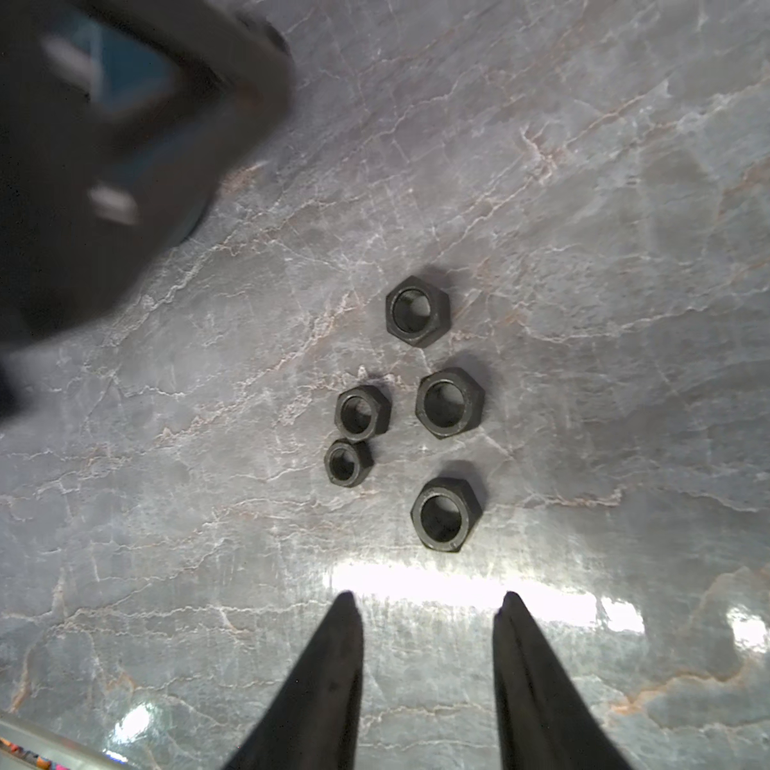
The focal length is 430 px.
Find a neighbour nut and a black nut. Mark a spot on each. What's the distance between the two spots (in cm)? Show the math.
Neighbour nut: pixel (350, 461), depth ≈ 18.8 cm
Black nut: pixel (418, 303), depth ≈ 17.7 cm
Difference across the image ≈ 6.9 cm
Depth difference = 18.8 - 17.7 = 1.1 cm
Straight-line distance = √(difference across the image² + depth difference²) = √(6.9² + 1.1²) = 7.0 cm
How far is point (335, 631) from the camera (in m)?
0.082
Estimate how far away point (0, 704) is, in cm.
28.5
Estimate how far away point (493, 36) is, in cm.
16.9
